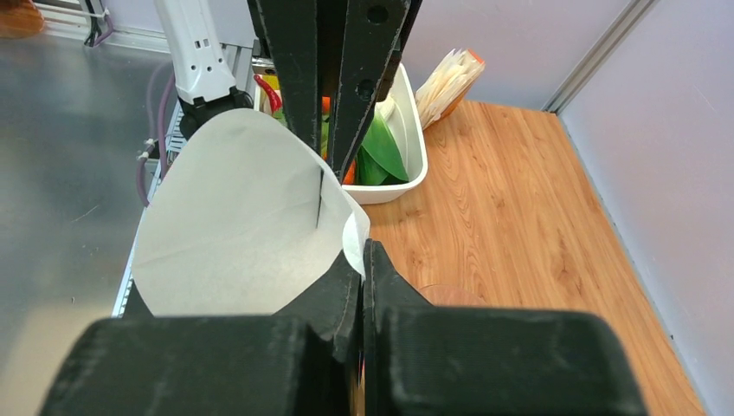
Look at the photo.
Q1. Range to the point at (114, 147) (cm)?
A1. approximately 57.0 centimeters

Q2. Compute the depth of the point at (550, 134) in camera coordinates. [cm]
A2. approximately 85.9 centimeters

Q3. The point at (550, 134) is how far from the point at (114, 147) (cm)?
A3. approximately 87.2 centimeters

Q4. Looking at this photo, is the point at (561, 209) or the point at (228, 392) farther from where the picture was taken?
A4. the point at (561, 209)

Q5. What's the z-distance of the point at (447, 226) from the camera (cm)?
A5. approximately 64.0 centimeters

Q6. I'd like the distance from the camera to the point at (714, 34). [cm]
A6. approximately 61.6 centimeters

Q7. How much distance separates the camera from the point at (589, 120) (cm)?
A7. approximately 84.0 centimeters

